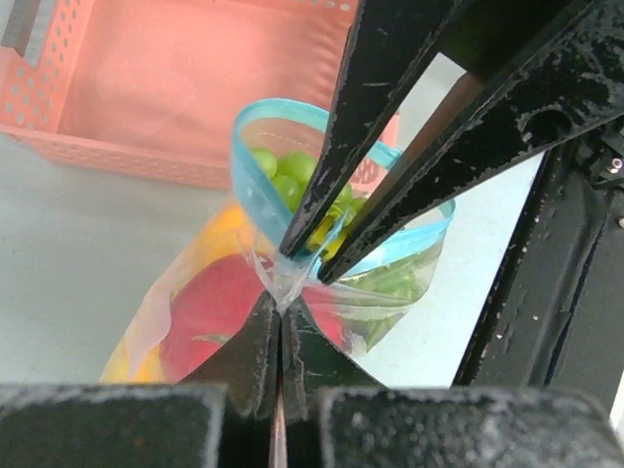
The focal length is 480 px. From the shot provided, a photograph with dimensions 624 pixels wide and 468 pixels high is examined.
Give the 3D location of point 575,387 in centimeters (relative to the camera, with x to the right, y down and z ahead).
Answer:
(22.4, 13.2, 41.9)

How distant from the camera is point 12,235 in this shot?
38.8 centimetres

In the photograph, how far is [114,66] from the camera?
0.43 meters

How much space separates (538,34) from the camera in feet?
0.28

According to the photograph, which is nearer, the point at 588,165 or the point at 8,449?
the point at 8,449

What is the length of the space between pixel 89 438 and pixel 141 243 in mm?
392

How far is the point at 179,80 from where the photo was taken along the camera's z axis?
0.44 meters

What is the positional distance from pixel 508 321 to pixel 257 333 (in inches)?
14.74

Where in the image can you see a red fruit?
(204,306)

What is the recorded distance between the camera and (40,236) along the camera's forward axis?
1.281 feet

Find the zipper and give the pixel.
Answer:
(249, 183)

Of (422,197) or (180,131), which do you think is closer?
(422,197)

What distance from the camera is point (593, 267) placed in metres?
0.45

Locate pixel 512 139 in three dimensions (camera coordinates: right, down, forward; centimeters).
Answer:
(4.0, -1.9, 9.9)

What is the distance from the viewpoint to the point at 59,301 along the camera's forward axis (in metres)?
0.38

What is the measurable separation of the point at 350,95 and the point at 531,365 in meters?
0.39

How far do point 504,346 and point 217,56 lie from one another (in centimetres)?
36.6

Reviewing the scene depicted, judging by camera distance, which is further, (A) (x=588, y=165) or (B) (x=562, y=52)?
(A) (x=588, y=165)

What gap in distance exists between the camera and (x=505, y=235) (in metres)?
0.45
